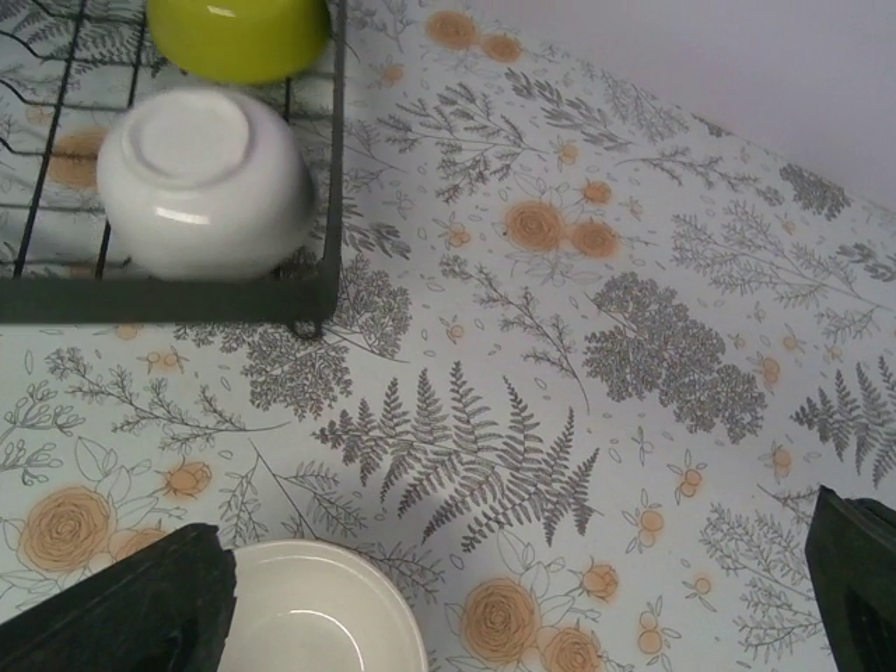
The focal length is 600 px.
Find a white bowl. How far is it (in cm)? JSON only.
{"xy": [205, 185], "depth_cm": 28.8}
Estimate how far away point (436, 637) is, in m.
0.295
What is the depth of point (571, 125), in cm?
43.8
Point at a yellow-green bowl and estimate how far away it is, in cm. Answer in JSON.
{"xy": [234, 41], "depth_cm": 34.3}
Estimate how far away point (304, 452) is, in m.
0.318
